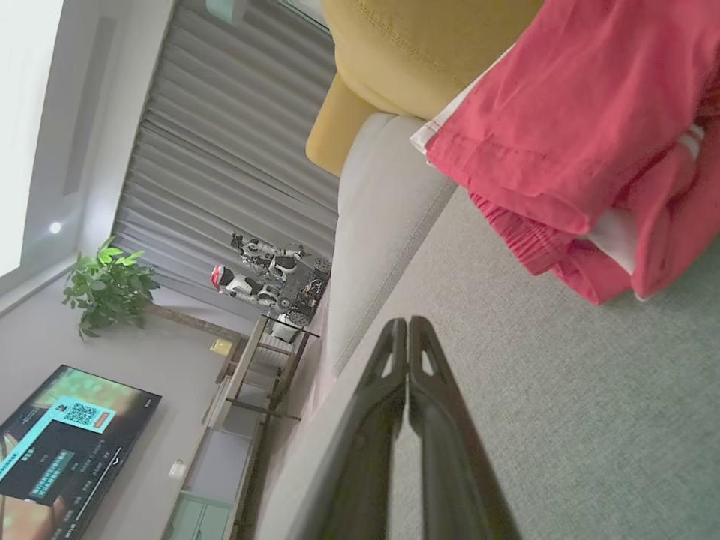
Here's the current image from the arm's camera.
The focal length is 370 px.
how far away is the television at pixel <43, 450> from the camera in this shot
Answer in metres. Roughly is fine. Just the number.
2.30
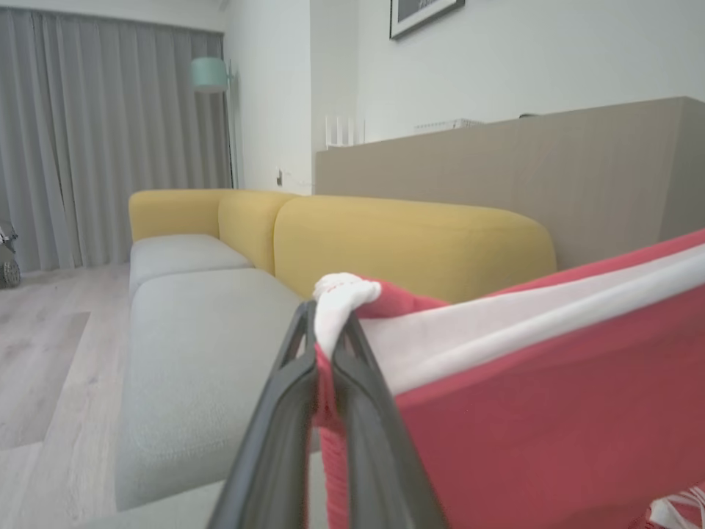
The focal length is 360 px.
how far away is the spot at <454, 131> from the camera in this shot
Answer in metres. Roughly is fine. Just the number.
1.10
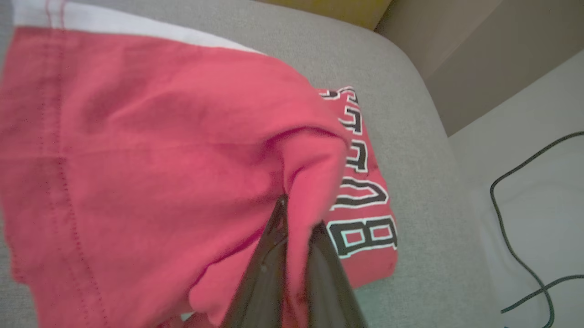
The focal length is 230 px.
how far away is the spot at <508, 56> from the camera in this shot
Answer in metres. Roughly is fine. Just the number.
0.34
